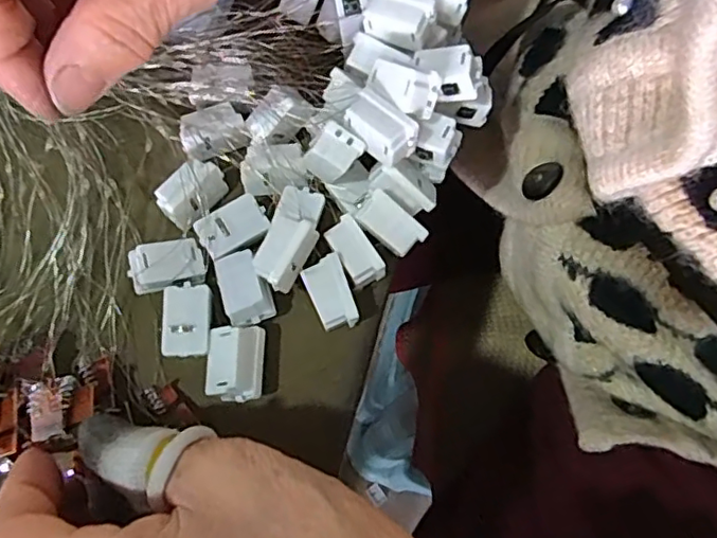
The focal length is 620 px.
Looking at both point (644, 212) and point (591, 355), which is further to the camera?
point (591, 355)

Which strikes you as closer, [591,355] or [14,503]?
[14,503]

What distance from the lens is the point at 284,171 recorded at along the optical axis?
9.73 inches

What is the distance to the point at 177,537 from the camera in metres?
0.152

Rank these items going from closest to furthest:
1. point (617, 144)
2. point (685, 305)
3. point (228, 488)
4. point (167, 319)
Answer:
1. point (228, 488)
2. point (617, 144)
3. point (167, 319)
4. point (685, 305)

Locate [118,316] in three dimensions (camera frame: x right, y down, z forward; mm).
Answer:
(-94, 18, 241)

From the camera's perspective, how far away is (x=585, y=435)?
28.4 centimetres

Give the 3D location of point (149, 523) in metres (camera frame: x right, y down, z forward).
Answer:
(-0.054, 0.066, 0.160)

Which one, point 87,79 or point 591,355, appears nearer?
point 87,79

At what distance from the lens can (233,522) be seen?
0.159 metres

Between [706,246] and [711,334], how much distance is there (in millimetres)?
77

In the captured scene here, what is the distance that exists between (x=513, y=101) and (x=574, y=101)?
95mm

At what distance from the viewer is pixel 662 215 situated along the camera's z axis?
0.682ft

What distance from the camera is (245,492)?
16.7 cm

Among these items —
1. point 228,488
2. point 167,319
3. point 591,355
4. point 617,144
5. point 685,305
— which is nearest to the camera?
point 228,488

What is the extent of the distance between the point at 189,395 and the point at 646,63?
0.196 m

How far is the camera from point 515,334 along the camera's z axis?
1.348ft

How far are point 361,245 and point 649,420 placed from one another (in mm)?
164

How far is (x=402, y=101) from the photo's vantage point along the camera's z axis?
0.221m

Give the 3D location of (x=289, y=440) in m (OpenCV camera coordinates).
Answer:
(-0.025, 0.063, 0.227)

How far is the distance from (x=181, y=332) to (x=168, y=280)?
0.80 inches

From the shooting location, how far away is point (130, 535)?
0.498 ft

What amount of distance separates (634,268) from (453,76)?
0.115m
